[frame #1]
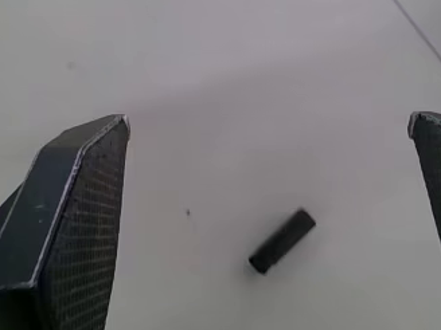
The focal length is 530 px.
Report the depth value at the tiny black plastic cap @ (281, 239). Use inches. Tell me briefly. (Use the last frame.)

Estimated at 7.7 inches.

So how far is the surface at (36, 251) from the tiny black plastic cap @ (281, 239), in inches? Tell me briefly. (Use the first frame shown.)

Estimated: 5.6 inches.

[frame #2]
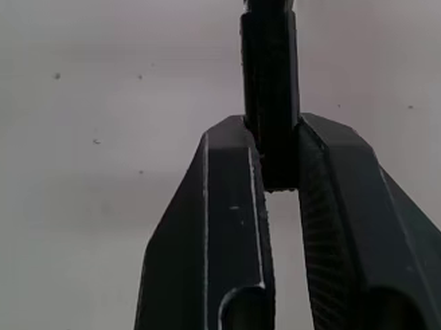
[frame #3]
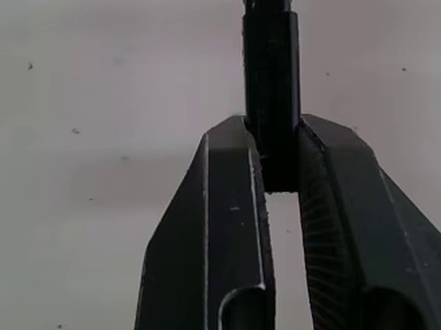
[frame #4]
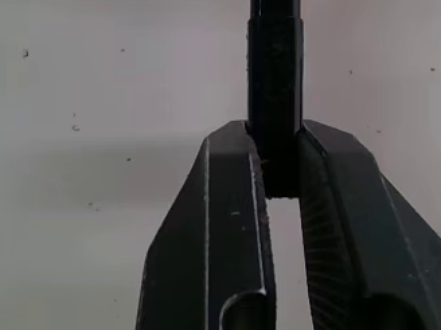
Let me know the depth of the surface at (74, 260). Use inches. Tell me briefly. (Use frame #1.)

Somewhere near 2.7 inches.

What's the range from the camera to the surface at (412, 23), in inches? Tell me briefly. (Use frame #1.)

Roughly 11.5 inches from the viewpoint.

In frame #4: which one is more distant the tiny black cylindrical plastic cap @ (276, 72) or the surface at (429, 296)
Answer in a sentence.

It would be the tiny black cylindrical plastic cap @ (276, 72).

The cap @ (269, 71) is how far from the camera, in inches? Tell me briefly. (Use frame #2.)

3.8 inches from the camera.

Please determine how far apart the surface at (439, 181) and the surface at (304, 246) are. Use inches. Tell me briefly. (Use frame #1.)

About 4.4 inches.

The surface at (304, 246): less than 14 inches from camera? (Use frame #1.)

Yes

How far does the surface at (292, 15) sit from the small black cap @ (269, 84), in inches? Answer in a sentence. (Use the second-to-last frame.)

I get 0.6 inches.

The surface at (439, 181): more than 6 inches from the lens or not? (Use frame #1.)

No

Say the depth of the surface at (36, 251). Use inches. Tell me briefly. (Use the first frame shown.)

Estimated at 2.4 inches.

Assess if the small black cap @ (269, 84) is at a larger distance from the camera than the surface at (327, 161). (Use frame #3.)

Yes

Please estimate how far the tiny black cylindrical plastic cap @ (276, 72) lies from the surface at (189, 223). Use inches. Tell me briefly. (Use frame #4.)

Looks like 1.5 inches.

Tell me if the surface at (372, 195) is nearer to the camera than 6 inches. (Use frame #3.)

Yes

